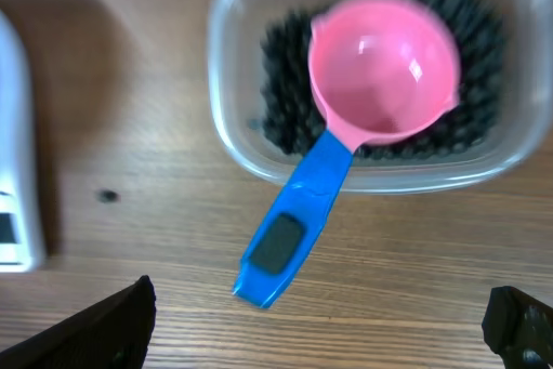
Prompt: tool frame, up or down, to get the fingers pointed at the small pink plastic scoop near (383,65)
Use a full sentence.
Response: For pointing at the small pink plastic scoop near (383,65), the required vertical shift in gripper coordinates is up.

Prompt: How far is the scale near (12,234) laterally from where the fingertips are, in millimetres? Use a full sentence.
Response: The arm's lateral step to align the jaws with the scale near (12,234) is 229 millimetres left.

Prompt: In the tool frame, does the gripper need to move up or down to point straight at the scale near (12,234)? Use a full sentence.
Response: For pointing at the scale near (12,234), the required vertical shift in gripper coordinates is down.

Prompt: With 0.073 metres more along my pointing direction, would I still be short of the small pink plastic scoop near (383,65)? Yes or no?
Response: Yes

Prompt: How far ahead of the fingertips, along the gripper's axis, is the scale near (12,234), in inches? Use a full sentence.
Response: The gripper's remaining advance to be level with the scale near (12,234) is 5.4 inches.

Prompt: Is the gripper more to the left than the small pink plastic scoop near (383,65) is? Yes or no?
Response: Yes

